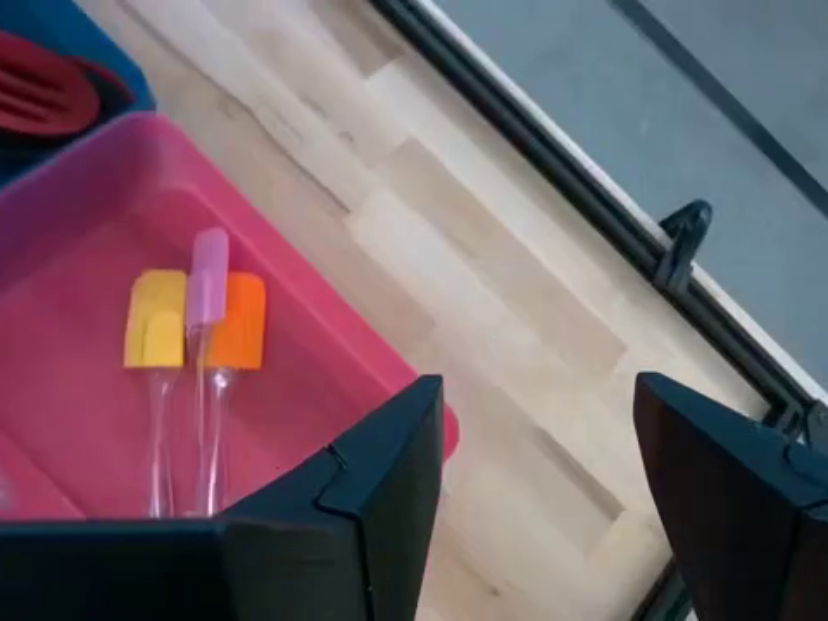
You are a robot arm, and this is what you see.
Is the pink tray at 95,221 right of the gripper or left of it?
With respect to the fingers, the pink tray at 95,221 is located on the left.
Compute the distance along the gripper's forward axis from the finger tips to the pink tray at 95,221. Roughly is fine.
Projected onto the approach axis, the distance from the fingertips to the pink tray at 95,221 comes to 9in.
